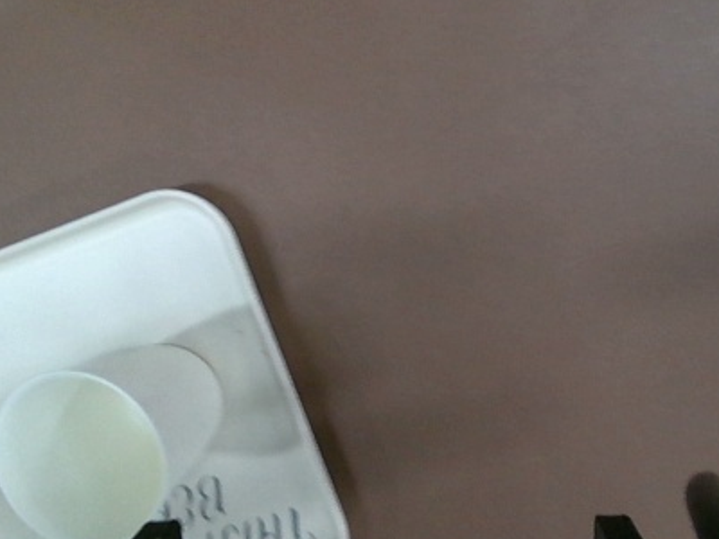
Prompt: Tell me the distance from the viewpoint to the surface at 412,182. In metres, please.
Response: About 0.331 m

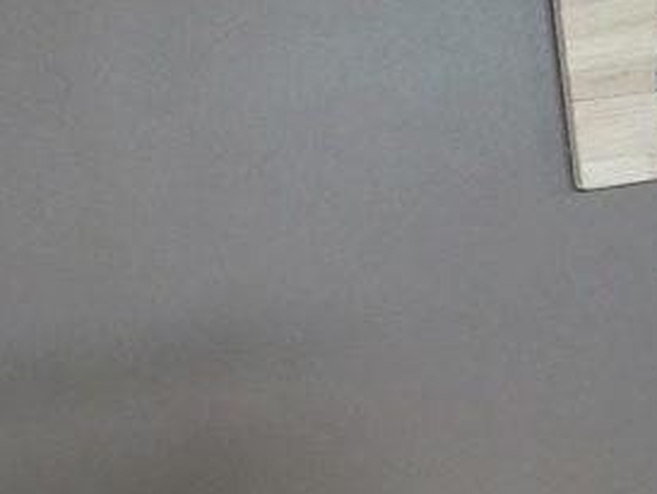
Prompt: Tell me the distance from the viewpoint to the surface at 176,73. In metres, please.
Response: About 0.592 m

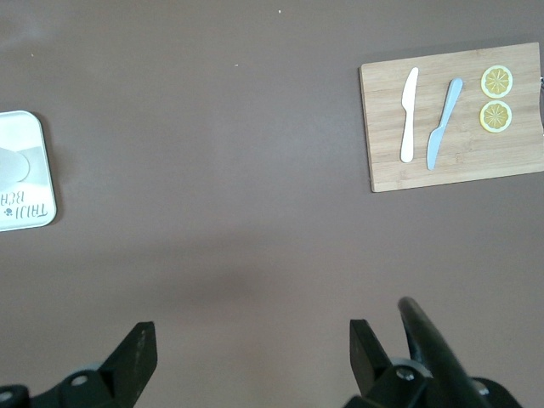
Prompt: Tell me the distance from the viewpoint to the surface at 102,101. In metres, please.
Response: About 0.618 m

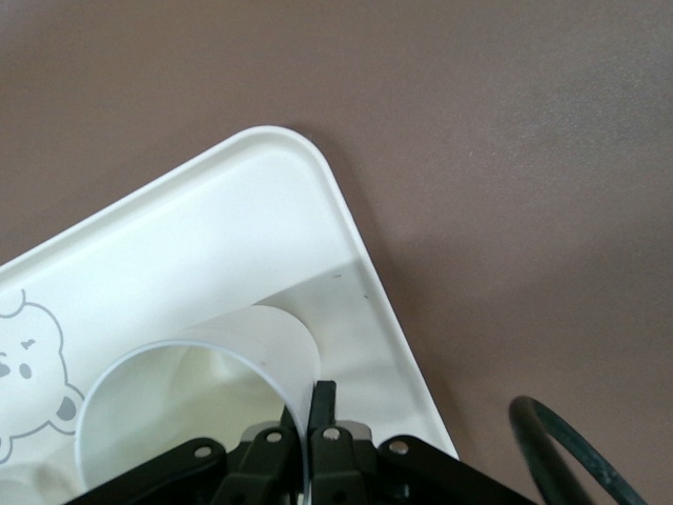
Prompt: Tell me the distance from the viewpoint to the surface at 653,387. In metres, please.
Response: About 0.175 m

